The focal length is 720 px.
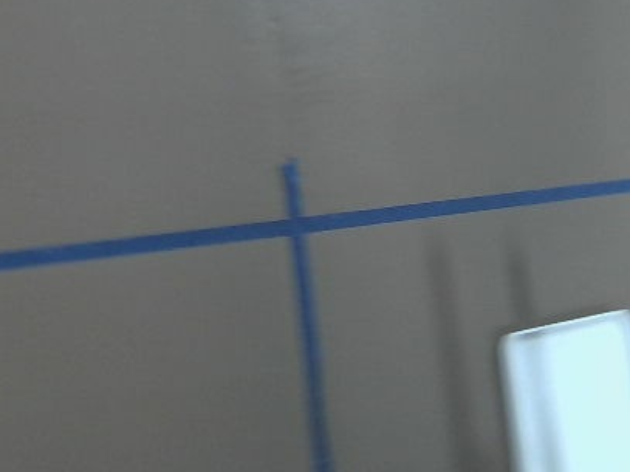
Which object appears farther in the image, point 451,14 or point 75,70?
point 451,14

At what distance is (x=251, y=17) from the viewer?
1.436 ft

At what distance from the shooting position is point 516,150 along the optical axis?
496 mm

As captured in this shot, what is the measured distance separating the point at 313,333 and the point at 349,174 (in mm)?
101

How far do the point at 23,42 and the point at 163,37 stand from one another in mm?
75

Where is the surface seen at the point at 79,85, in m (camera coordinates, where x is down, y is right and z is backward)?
(-0.083, -0.129, -0.397)

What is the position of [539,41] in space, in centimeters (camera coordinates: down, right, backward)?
(-14.2, 16.3, -51.5)

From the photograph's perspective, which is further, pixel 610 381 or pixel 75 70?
pixel 610 381

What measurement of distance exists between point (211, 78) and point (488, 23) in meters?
0.206

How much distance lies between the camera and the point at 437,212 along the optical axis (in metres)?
0.468

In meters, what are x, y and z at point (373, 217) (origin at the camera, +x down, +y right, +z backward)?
(-0.012, 0.037, -0.451)

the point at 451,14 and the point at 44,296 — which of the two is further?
the point at 451,14

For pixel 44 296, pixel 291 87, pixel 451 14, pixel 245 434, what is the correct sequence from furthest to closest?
pixel 451 14
pixel 291 87
pixel 245 434
pixel 44 296

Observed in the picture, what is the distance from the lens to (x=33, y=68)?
39.0 centimetres

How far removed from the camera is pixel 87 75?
0.399 metres

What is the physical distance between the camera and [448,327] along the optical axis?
461 millimetres

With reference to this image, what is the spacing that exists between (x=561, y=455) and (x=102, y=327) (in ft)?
1.003

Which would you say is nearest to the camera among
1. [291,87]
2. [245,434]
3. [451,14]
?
[245,434]

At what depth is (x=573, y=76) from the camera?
52.2 centimetres

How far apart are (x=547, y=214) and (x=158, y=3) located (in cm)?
29.2

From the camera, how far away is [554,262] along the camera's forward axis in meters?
0.496

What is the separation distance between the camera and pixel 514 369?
0.472m

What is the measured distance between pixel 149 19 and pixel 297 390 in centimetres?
23.1
